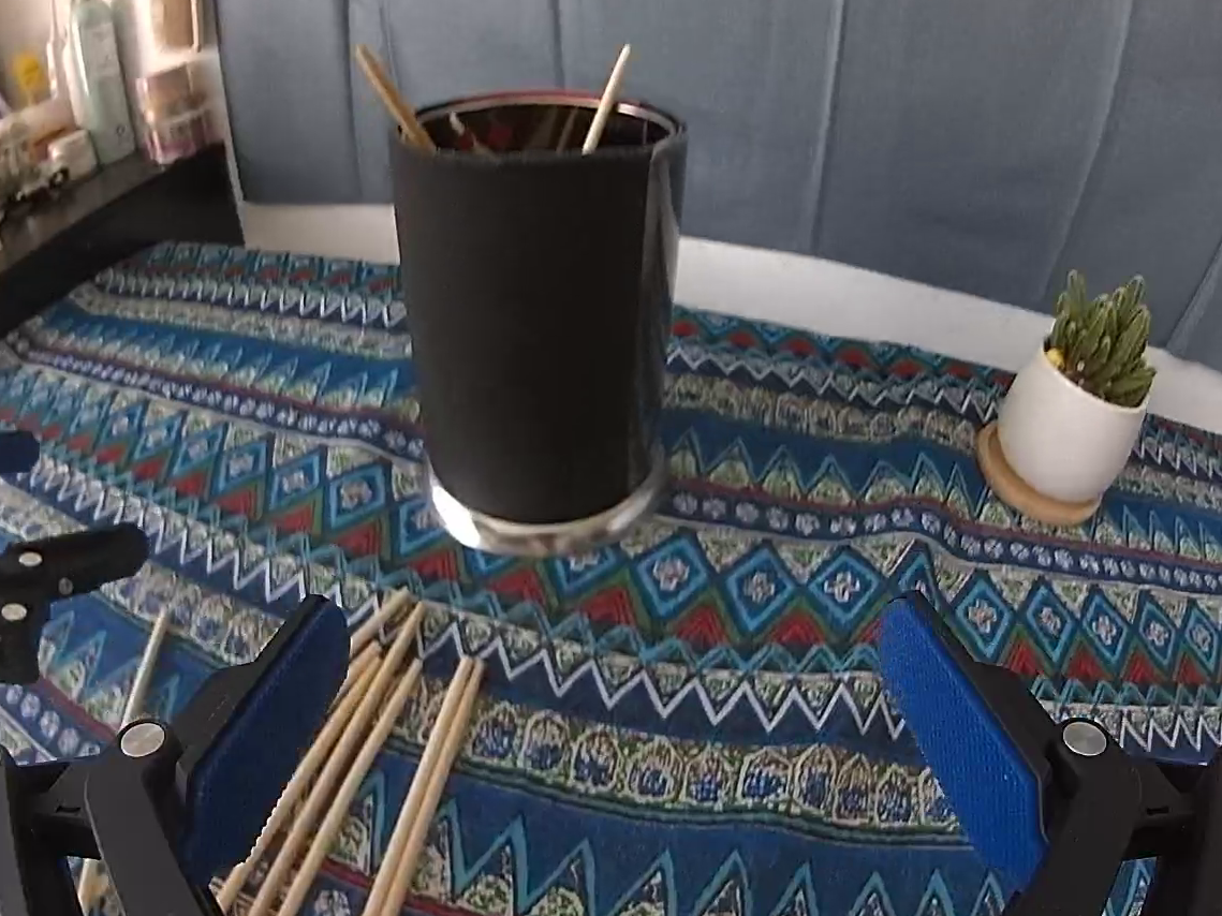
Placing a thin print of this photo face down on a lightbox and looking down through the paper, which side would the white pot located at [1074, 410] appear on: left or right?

left

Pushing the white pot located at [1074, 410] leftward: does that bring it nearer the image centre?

yes

